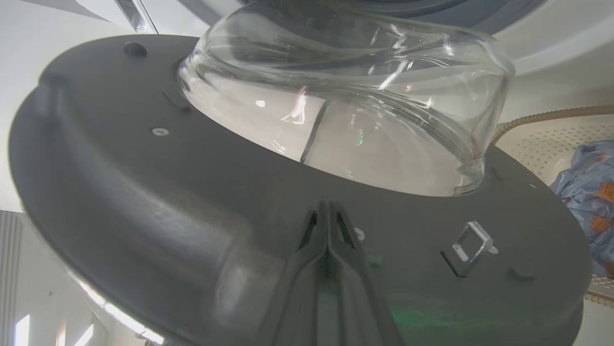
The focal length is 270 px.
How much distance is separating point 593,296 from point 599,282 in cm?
4.6

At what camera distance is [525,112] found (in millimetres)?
453

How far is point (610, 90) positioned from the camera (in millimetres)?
309

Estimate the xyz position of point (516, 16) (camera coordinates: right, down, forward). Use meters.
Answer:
(0.220, -0.164, 0.260)

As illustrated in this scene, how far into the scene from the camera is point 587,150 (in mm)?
388

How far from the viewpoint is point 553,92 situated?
1.175 feet

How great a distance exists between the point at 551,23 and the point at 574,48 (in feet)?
0.147

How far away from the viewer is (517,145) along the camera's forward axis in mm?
422

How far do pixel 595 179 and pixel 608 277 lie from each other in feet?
0.428

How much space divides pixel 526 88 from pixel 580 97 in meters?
0.073

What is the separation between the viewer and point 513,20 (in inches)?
10.46

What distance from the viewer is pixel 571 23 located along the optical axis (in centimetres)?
24.4

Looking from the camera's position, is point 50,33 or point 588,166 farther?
point 50,33

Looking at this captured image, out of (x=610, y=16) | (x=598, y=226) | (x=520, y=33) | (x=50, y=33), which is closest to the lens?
(x=610, y=16)

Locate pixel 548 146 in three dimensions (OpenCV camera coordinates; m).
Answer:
(0.401, -0.043, 0.418)

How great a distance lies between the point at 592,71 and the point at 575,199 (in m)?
0.175

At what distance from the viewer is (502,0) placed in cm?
26.8

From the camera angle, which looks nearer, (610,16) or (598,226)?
(610,16)

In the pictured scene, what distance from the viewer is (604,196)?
1.018 ft

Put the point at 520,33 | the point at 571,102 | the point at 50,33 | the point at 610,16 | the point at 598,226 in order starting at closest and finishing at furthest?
the point at 610,16 → the point at 520,33 → the point at 598,226 → the point at 571,102 → the point at 50,33

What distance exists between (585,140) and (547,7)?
277 mm

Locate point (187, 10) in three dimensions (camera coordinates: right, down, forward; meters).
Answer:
(-0.161, -0.218, 0.358)

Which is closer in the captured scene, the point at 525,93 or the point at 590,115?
the point at 590,115
